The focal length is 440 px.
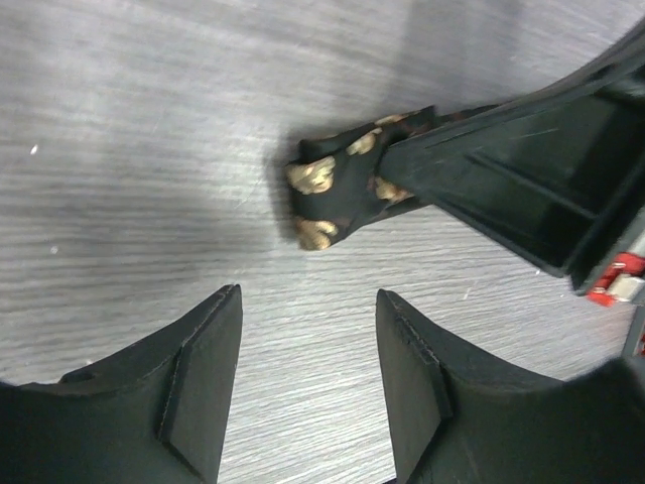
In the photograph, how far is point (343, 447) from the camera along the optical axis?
0.755 ft

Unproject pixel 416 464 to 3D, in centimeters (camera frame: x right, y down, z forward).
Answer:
(1.9, 4.5, 8.8)

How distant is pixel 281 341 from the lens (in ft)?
0.622

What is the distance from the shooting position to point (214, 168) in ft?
0.504

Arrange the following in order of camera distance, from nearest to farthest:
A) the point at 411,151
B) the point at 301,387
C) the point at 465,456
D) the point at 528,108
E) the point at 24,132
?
1. the point at 465,456
2. the point at 24,132
3. the point at 528,108
4. the point at 411,151
5. the point at 301,387

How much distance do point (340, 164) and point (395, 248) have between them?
69 mm

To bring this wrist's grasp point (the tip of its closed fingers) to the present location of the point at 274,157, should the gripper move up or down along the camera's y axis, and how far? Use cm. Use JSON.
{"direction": "up", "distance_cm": 5.1}

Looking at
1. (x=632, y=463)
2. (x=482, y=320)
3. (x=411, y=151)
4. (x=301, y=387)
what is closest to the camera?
(x=632, y=463)

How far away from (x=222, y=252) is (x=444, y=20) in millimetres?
144

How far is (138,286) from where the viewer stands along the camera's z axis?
14.8 cm

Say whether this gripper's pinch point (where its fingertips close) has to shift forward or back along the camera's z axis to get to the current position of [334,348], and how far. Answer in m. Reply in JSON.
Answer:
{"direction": "forward", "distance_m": 0.060}

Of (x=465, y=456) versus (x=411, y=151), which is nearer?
(x=465, y=456)

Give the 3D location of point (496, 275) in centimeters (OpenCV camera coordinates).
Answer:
(10.8, 2.1, 27.3)

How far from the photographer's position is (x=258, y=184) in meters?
0.165

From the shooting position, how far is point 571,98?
0.136 m

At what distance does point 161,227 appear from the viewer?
0.486 feet

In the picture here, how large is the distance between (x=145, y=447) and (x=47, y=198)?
0.095 meters

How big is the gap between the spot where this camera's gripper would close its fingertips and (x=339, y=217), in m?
0.037

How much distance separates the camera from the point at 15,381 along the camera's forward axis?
0.133 meters

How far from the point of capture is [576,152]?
148 mm

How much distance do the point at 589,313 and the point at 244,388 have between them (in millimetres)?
315

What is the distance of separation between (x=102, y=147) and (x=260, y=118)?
5.5 centimetres

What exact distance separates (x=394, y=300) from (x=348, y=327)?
0.090 meters

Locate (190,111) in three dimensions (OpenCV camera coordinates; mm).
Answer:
(-44, -43, 144)

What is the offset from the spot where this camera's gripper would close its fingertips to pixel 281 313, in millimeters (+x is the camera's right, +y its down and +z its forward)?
(-12, 12, 37)

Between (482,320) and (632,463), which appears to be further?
(482,320)

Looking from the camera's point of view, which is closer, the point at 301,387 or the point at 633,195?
the point at 633,195
